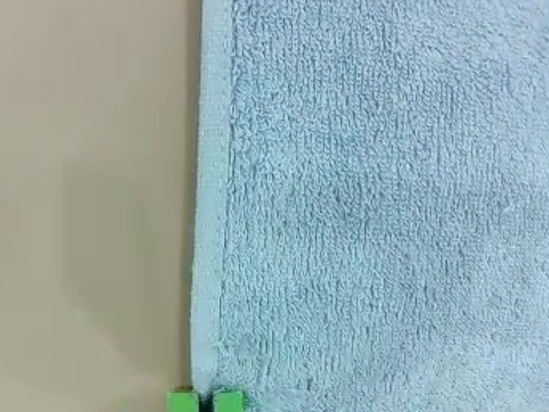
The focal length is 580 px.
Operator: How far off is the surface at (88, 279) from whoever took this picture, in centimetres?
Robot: approx. 14.1 cm
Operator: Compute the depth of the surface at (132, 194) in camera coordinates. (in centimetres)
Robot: approx. 14.0 cm
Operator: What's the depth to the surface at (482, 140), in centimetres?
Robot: approx. 15.1 cm
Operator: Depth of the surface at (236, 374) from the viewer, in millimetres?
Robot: approx. 150 mm
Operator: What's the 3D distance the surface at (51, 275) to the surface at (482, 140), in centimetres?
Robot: approx. 12.0 cm
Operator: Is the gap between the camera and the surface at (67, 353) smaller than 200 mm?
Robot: yes
